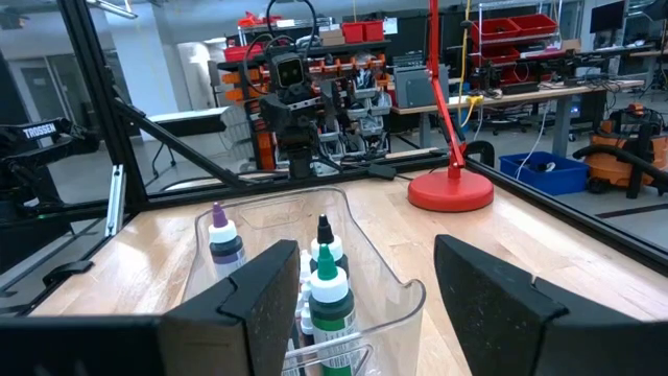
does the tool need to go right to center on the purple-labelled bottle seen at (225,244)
Nope.

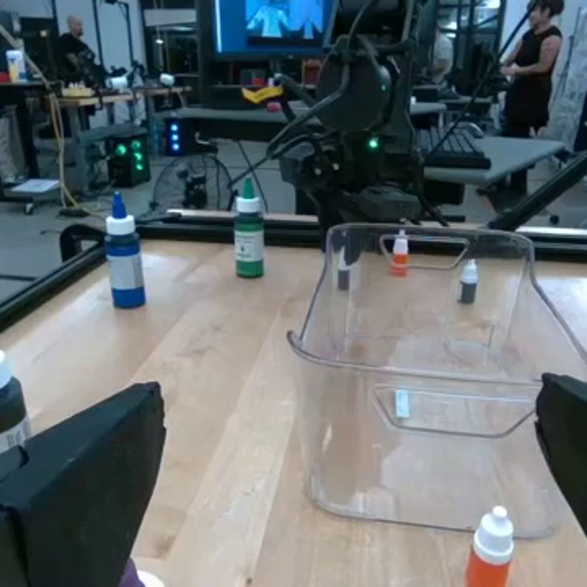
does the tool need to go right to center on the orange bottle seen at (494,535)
Yep.

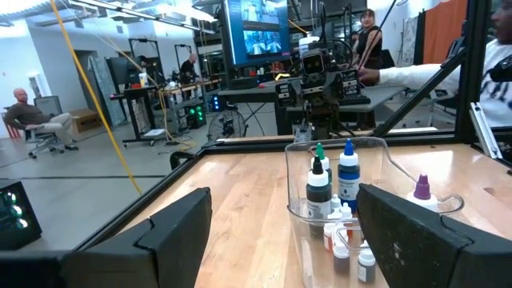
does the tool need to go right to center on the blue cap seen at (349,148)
Yep.

